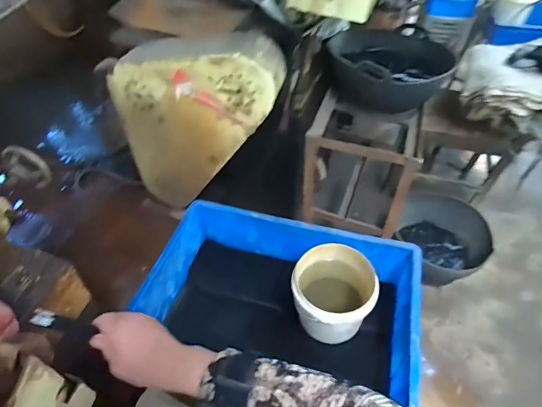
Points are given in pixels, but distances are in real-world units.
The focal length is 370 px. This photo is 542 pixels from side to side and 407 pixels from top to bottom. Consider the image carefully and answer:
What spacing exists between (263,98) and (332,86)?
357 mm

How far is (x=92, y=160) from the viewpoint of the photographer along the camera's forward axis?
2297 millimetres

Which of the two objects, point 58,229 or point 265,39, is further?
point 58,229

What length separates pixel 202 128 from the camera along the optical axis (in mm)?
1368

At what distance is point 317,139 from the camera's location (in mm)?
1284

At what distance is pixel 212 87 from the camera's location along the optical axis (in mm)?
1133

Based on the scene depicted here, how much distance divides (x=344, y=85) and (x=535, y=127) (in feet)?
2.572

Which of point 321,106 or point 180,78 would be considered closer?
point 180,78

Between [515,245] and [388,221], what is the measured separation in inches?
33.69

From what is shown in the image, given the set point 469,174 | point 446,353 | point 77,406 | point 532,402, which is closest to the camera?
point 77,406

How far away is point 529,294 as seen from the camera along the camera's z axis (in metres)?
1.635

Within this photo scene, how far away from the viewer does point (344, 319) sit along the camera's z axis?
678mm

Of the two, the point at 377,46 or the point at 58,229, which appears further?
the point at 58,229

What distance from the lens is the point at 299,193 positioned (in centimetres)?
147.0

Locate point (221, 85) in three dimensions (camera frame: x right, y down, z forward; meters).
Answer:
(-0.148, -0.354, 1.118)

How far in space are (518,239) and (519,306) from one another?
32.2cm

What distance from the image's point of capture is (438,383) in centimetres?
142.3

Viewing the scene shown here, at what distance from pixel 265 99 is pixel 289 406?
36.63 inches

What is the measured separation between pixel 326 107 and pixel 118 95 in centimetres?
73.8

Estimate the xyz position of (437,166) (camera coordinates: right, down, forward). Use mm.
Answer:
(997, -220, 2213)

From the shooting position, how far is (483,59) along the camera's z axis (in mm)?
1464

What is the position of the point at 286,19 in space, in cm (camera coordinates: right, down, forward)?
(4.7, -55.7, 112.0)

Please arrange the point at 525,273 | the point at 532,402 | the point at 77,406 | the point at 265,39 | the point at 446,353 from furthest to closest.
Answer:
the point at 525,273, the point at 446,353, the point at 532,402, the point at 265,39, the point at 77,406
